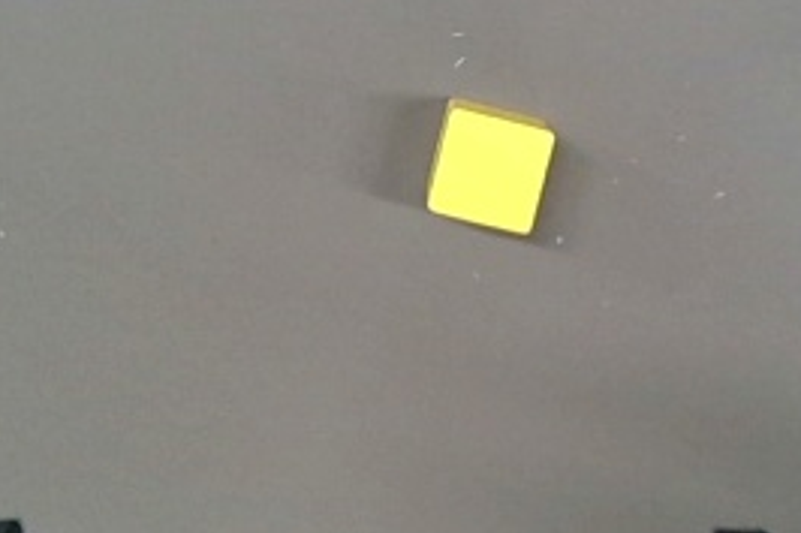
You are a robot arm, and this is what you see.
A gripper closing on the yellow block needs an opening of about 4.9 cm.
